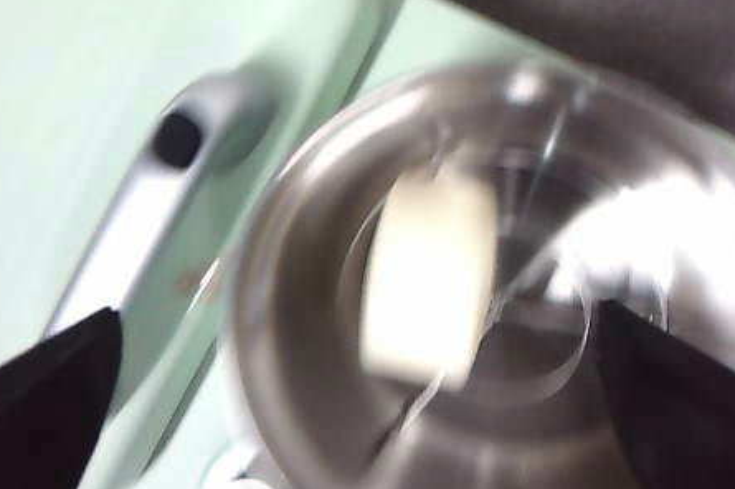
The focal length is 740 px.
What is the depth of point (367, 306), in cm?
22.2
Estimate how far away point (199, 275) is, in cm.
27.0
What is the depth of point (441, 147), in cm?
22.1
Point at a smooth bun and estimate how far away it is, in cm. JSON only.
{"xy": [425, 271], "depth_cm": 21.1}
